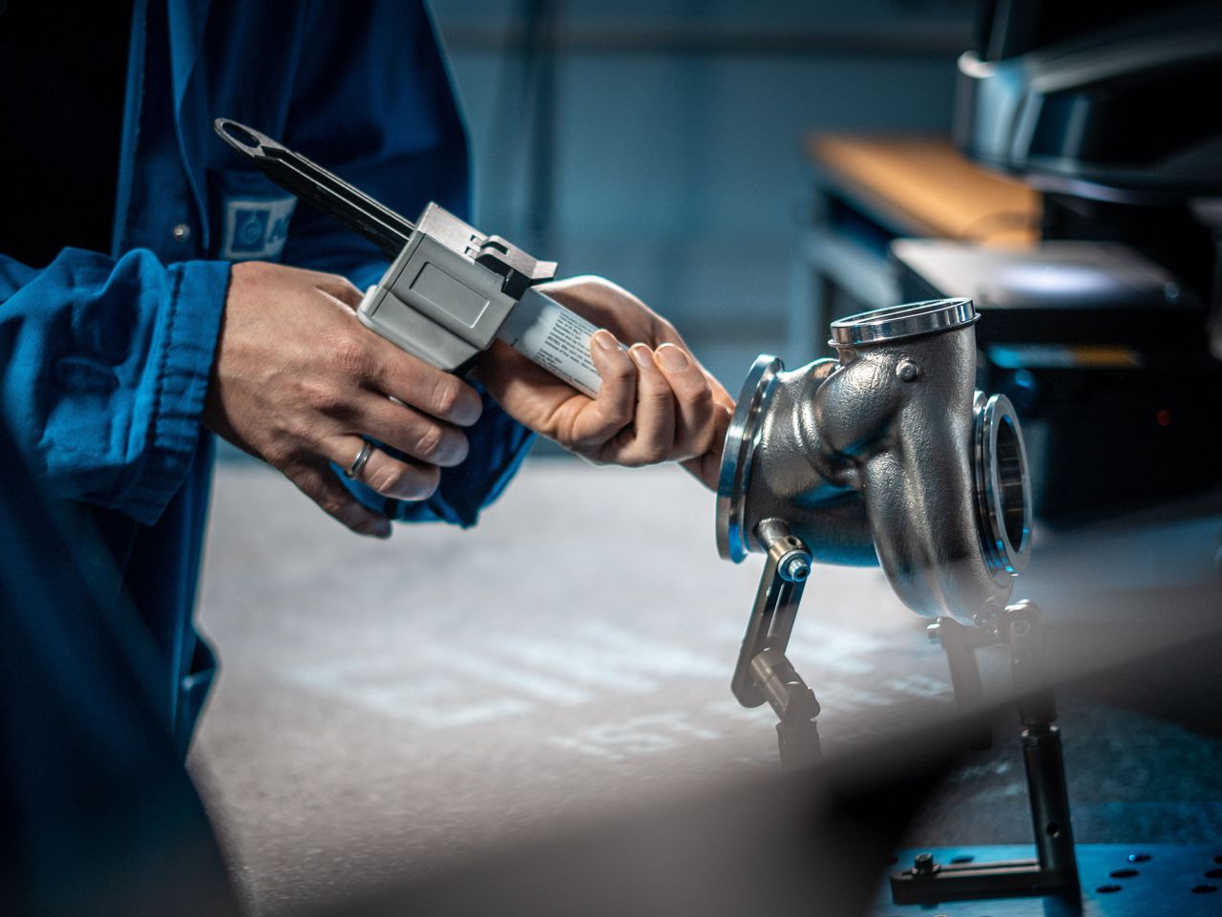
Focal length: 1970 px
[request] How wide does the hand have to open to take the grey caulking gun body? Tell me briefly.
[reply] Approximately 6 cm.
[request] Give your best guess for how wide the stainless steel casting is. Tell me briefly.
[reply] I'd say 14 cm.
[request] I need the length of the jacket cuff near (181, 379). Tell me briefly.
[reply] close to 13 cm
